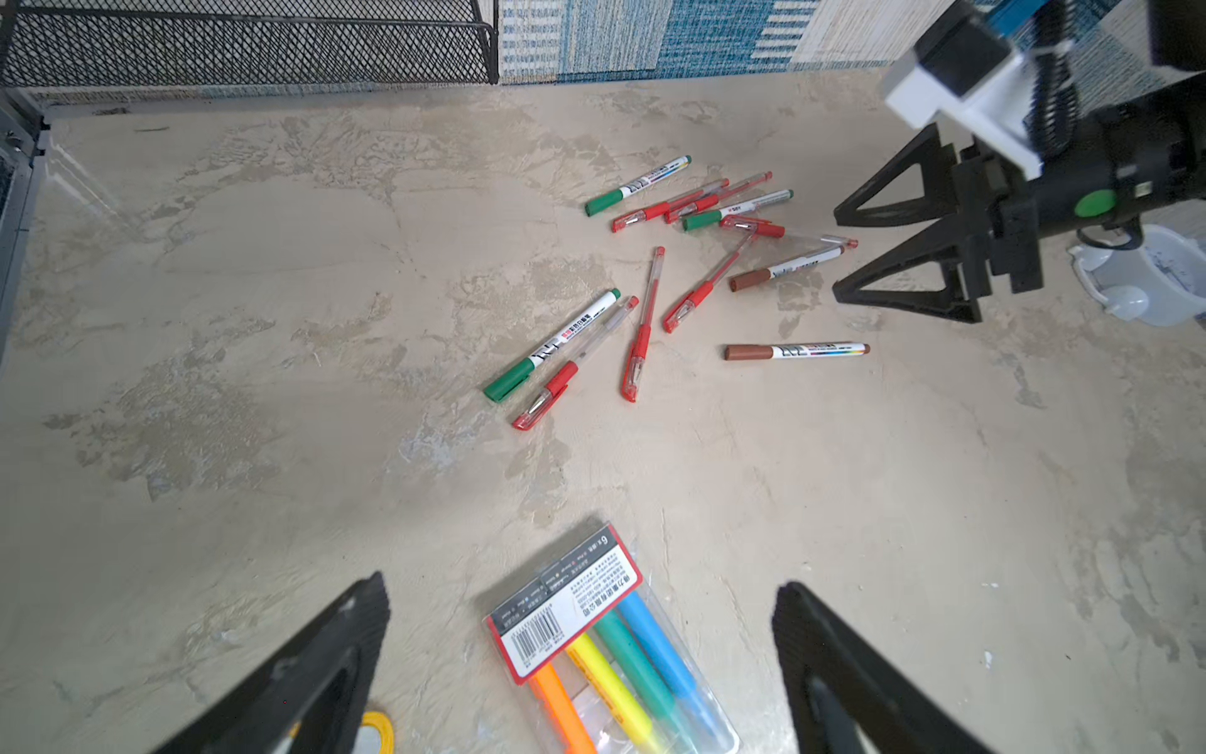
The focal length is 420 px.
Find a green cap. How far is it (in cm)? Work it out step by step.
Location: (517, 375)
Edge pixels: (489, 398), (532, 363)
Size in the image = sqrt((532 - 489)^2 + (398 - 363)^2) = 55 px
Physical size ≈ 4.0 cm
Distance = focal length * physical size / size in the image = 420 * 4.0 / 55 = 30.5 cm
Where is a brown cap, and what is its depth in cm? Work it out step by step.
Location: (735, 352)
Edge pixels: (725, 352), (773, 352)
Size in the image = 773 - 725 = 48 px
Physical size ≈ 4.4 cm
Distance = focal length * physical size / size in the image = 420 * 4.4 / 48 = 38.5 cm
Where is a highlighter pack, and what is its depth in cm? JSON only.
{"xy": [588, 642], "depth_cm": 25.0}
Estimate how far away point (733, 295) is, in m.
0.40
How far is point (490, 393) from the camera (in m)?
0.31
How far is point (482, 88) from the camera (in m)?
0.46
